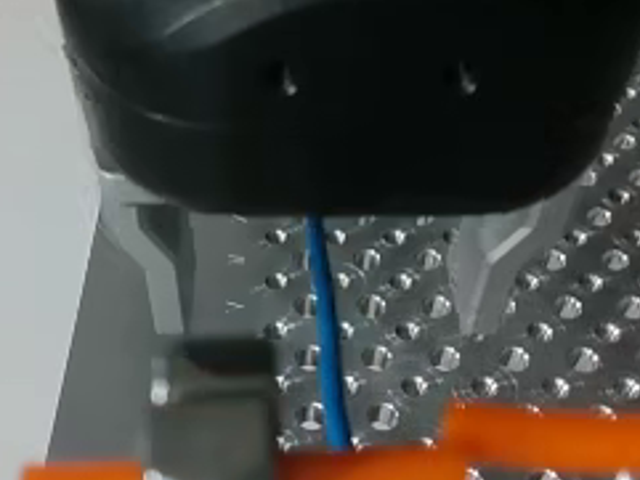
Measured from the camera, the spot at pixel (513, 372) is 238 mm away.
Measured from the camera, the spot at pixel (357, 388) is 232 mm away.
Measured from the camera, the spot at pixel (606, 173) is 301 mm away.
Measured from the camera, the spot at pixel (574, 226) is 281 mm away.
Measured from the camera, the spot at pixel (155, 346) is 239 mm away.
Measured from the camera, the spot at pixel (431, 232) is 276 mm away.
